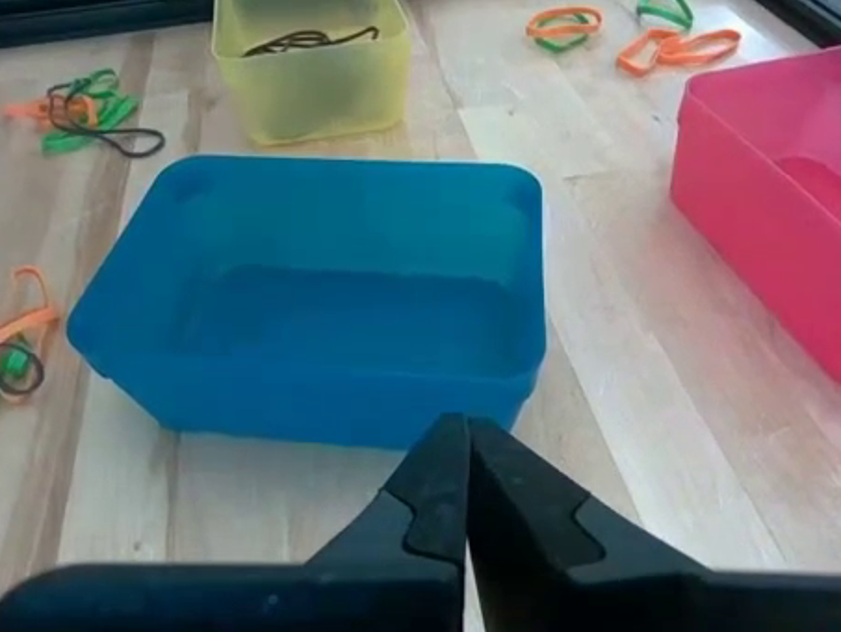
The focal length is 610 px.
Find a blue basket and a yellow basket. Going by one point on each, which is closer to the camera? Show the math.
Blue basket: at (309, 309), depth ~ 32.4 cm
Yellow basket: at (318, 92), depth ~ 39.8 cm
Comparison: 32.4 < 39.8
Closer to the camera: blue basket
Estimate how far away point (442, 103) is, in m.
0.453
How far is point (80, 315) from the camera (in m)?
0.240
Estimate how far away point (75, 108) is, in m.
0.450
